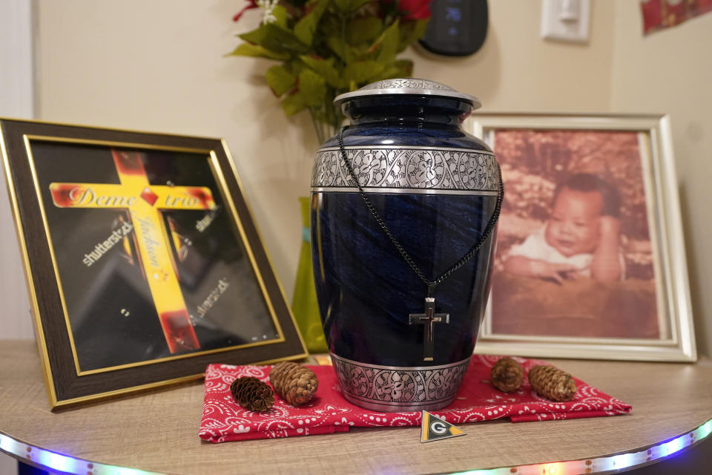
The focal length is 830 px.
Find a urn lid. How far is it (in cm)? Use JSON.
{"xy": [408, 90], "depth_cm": 63.0}
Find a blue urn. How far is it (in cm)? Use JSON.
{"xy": [403, 243], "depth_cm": 62.7}
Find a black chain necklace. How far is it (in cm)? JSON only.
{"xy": [409, 261], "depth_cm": 62.8}
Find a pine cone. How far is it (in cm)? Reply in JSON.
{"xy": [294, 382], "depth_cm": 65.7}
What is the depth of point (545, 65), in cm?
101.8
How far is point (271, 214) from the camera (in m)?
0.928
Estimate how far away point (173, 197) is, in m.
0.800
